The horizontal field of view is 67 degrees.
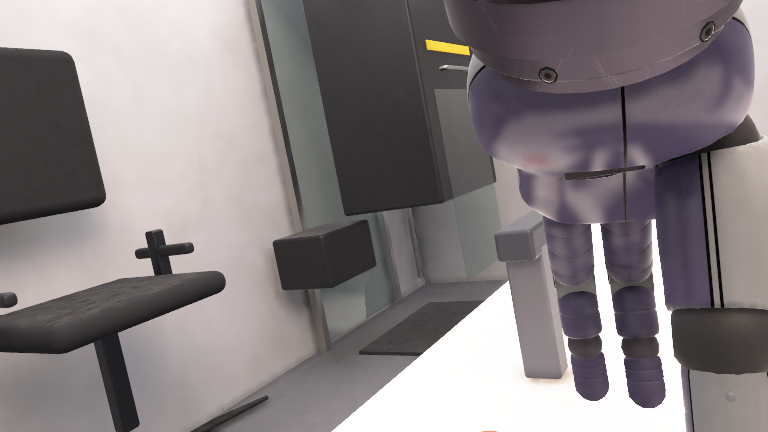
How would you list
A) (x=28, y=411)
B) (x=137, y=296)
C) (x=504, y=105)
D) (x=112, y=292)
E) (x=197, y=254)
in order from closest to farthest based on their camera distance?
(x=504, y=105) < (x=137, y=296) < (x=112, y=292) < (x=28, y=411) < (x=197, y=254)

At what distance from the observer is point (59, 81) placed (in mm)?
2049

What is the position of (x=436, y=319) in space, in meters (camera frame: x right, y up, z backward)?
(0.325, -0.641, -3.596)

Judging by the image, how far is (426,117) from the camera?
285.8 centimetres

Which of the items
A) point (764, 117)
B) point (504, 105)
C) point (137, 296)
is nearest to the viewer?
point (504, 105)

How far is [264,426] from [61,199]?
4.182 feet

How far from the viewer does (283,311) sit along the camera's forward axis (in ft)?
10.683

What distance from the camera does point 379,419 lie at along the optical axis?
736mm

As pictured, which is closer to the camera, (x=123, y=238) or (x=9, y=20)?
(x=9, y=20)

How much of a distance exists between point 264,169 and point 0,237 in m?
1.413

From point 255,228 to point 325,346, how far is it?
83.8cm

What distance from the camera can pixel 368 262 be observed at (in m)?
3.231

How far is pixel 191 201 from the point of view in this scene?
2.798 m

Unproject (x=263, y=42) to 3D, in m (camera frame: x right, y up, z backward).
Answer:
(-0.675, 0.972, -3.254)

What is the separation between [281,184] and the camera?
3356 mm

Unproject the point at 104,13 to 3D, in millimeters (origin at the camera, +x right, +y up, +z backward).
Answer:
(-1208, 875, -2512)

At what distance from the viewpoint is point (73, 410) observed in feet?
7.278

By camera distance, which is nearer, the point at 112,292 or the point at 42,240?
the point at 112,292

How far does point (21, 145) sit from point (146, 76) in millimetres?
852

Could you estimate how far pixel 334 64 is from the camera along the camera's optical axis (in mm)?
3067

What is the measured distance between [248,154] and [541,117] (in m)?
3.136

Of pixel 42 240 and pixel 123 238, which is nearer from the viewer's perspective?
pixel 42 240

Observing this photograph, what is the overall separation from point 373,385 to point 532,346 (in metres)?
2.146
